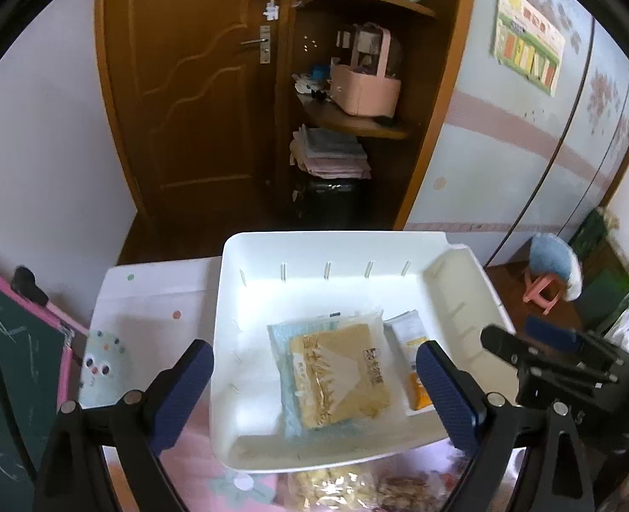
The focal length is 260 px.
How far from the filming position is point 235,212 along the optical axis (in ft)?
4.703

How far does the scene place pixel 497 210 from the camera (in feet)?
3.179

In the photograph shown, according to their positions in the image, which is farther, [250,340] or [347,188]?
[347,188]

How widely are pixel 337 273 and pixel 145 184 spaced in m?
1.376

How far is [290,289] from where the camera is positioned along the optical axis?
34.8cm

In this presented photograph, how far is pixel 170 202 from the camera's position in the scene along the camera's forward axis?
1.349 m

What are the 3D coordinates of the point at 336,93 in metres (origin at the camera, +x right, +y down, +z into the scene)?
(0.078, -0.565, 0.783)

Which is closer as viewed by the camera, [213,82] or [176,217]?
[213,82]

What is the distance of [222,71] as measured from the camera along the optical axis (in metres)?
0.903

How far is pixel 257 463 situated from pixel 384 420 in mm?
137

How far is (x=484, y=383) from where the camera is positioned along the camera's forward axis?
0.249 metres

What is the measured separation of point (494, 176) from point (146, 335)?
45.14 inches

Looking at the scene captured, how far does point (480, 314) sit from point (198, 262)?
15.68 inches

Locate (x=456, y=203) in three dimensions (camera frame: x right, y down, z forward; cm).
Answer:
(55.4, -21.1, 90.2)

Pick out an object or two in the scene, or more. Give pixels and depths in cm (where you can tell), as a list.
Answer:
- pink basket (367, 89): 67.2 cm
- chalkboard (11, 387)
- brown panelled wooden door (194, 93): 94.4 cm
- pastel sliding wardrobe (505, 144): 70.2 cm
- small pink stool (544, 291)

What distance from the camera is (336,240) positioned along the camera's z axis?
313 millimetres

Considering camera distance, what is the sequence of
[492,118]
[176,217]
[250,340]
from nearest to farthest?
[250,340] < [492,118] < [176,217]

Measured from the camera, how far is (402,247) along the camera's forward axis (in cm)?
33.5
